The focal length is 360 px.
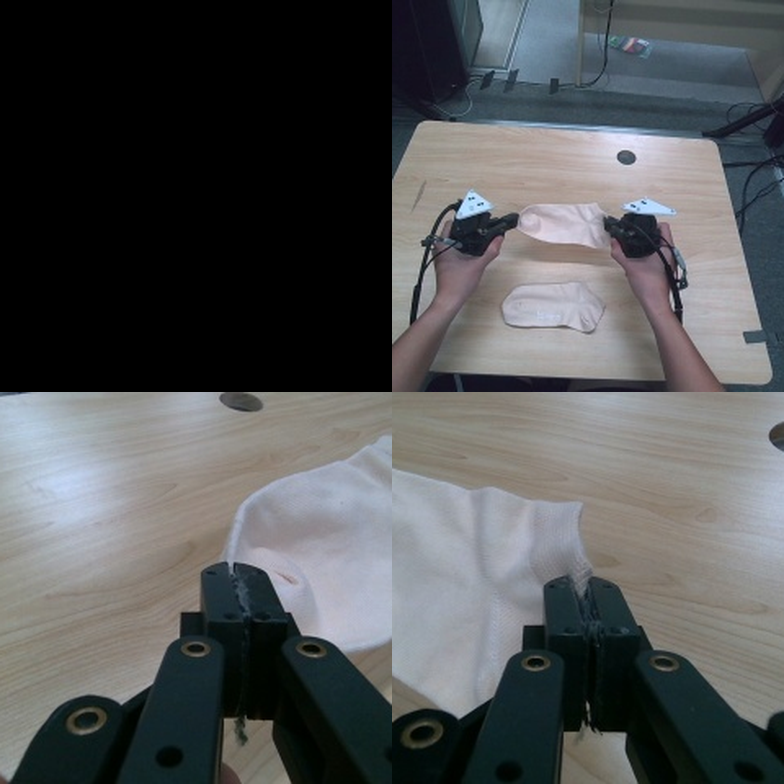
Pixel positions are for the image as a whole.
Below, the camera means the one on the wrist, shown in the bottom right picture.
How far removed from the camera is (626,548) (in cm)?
22.7

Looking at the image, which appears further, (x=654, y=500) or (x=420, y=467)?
(x=420, y=467)

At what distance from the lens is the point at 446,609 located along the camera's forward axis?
0.124 m

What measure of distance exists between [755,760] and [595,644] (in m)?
0.039

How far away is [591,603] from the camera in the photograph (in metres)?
0.093

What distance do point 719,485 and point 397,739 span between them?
25.5 cm

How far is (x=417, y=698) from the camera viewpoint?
0.578ft

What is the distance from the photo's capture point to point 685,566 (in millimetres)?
217

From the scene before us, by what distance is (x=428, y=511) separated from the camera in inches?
5.50

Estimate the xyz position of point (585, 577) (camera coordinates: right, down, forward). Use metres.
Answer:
(-0.001, -0.003, 0.111)

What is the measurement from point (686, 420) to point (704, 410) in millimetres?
21

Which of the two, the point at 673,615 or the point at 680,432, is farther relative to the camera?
the point at 680,432

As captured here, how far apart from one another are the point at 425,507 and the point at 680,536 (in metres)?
0.154

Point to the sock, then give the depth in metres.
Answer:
(400, 564), 0.141 metres

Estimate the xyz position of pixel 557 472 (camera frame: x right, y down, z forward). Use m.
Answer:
(-0.024, -0.090, 0.277)

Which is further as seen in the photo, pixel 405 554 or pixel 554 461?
pixel 554 461

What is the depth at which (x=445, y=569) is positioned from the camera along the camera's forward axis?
0.132m

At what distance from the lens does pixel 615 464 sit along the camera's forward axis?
278 mm
